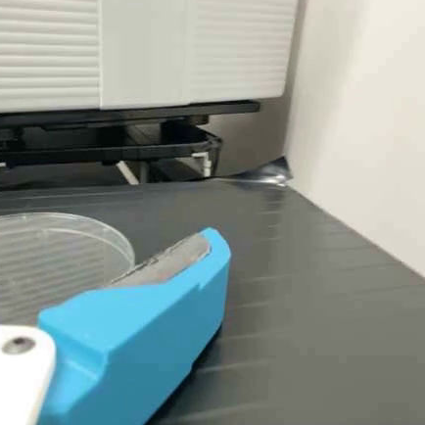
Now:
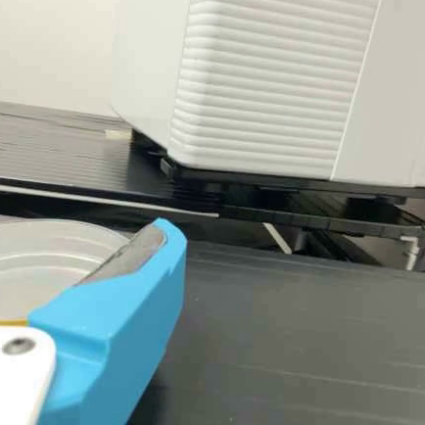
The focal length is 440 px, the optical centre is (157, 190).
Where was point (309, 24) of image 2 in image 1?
out of view
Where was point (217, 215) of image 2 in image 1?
[5, 165]
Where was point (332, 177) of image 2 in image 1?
[101, 105]
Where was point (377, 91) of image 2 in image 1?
[122, 9]
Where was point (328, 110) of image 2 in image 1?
[75, 34]
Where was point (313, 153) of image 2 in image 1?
[73, 82]
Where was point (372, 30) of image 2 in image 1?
out of view
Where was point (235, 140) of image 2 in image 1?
out of view
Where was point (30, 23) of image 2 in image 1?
out of view
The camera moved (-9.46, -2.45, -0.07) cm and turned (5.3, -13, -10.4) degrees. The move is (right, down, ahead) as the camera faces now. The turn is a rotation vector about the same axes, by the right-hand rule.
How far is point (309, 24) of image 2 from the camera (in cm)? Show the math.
Same point in image 1: out of view, so can't triangulate
Depth by eye ≈ 30.6 cm
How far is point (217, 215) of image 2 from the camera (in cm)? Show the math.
Same point in image 1: (5, 165)
Lens distortion: small
Corrected for the turn = (5, 165) rotated by (-5.3, 13, 10.4) degrees = (113, 189)
Shift in x = 113 - 217 = -104 px
Pixels from centre = 113 - 157 = -44 px
Depth = (focal length * move right - pixels from centre * move ahead) / shift = (440 * (-9.46) - (-44) * (-0.07)) / (-104) = (-4162.4 - 3.08) / (-104) = -4165.48 / (-104) = 40.1 cm
